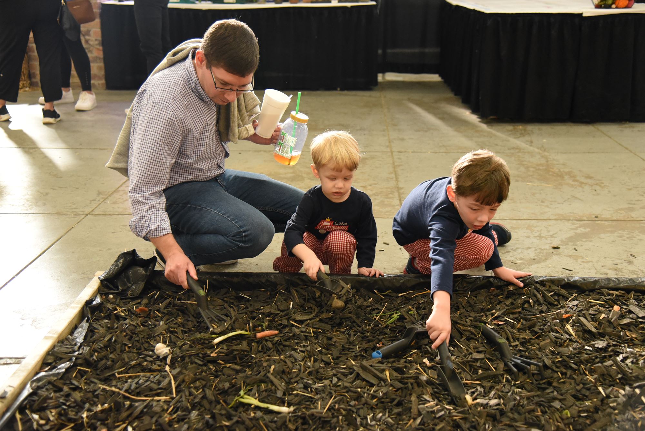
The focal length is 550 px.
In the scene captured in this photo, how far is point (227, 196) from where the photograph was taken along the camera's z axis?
8.07 ft

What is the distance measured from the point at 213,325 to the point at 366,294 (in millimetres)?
639

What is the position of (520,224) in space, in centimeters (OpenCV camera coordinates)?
(115, 5, 321)

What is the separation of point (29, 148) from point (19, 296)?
2562 millimetres

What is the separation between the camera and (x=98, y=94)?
22.4 feet

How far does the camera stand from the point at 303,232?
238 centimetres

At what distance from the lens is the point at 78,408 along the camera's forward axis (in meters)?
1.65

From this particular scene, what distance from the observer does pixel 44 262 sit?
9.02ft

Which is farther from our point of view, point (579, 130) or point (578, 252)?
point (579, 130)

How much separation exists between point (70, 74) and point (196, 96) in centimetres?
457

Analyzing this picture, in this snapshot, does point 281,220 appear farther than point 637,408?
Yes

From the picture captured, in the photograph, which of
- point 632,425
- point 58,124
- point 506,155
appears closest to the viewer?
point 632,425

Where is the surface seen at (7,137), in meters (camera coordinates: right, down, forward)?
(-2.78, -0.69, 4.86)

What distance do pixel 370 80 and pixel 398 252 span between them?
15.5 ft

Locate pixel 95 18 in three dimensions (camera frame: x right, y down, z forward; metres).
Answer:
(-2.34, -2.03, 5.65)

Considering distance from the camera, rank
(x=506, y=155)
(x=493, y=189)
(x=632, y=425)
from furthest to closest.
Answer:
(x=506, y=155), (x=493, y=189), (x=632, y=425)

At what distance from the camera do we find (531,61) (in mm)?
5293

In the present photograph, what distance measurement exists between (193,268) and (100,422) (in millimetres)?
645

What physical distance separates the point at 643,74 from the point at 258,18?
4.27m

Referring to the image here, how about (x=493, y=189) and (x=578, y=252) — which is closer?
(x=493, y=189)

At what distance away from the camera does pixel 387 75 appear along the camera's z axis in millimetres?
7926

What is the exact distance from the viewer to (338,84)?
7160mm

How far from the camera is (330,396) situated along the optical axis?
172 cm
